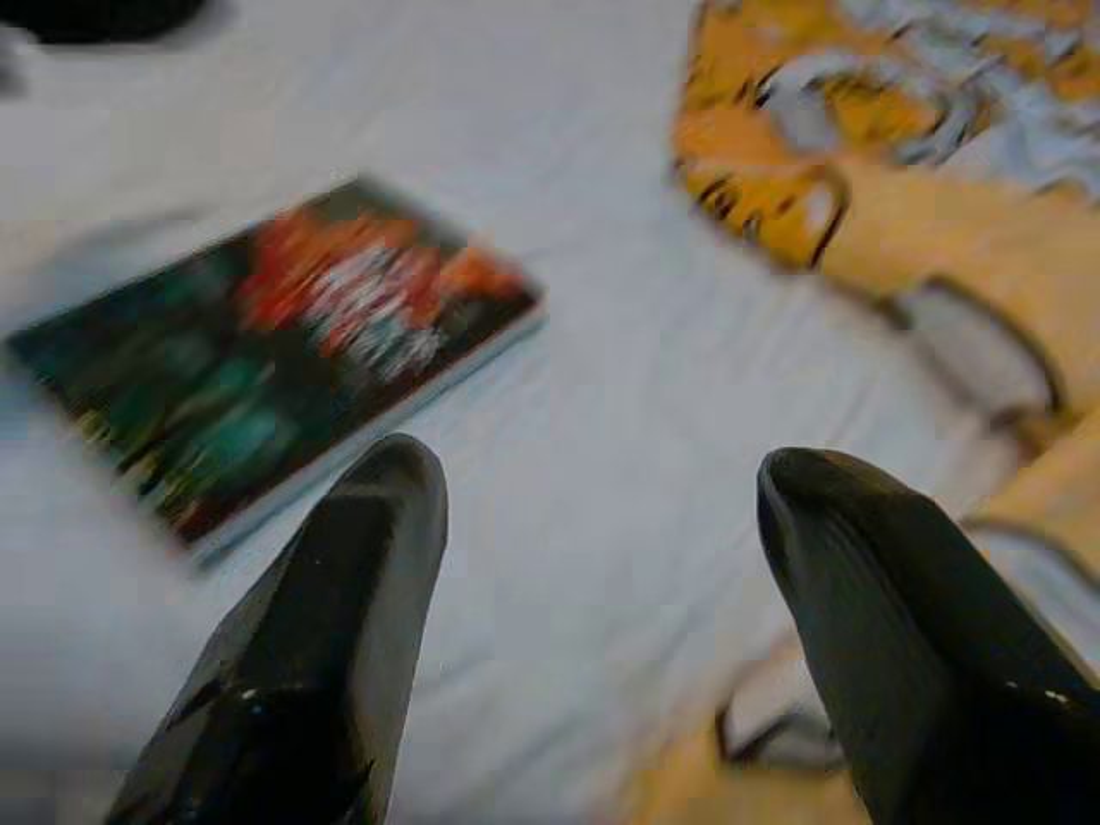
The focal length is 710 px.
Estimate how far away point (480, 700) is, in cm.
26.4
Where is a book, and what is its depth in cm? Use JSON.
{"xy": [246, 368], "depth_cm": 31.8}
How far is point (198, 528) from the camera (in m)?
0.267
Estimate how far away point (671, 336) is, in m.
0.377
